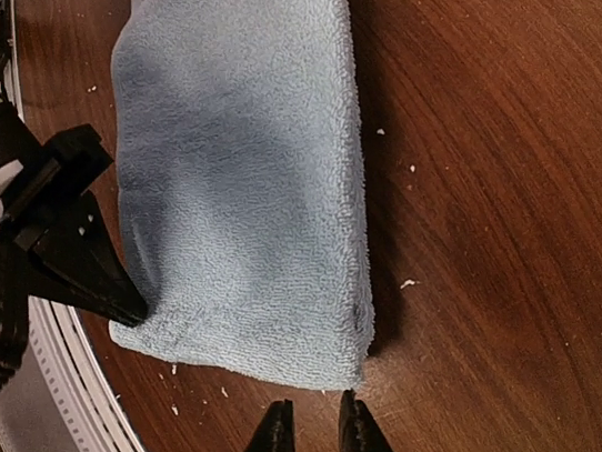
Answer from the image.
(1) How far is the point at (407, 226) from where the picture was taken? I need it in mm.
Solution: Its depth is about 155 mm.
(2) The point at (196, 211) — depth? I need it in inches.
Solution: Maybe 7.5 in.
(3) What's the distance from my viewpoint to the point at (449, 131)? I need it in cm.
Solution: 14.5 cm or so.
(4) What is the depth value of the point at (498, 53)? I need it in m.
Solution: 0.133 m, roughly.
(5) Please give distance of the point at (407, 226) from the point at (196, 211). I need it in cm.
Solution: approx 10.6 cm
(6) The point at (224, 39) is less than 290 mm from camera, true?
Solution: yes
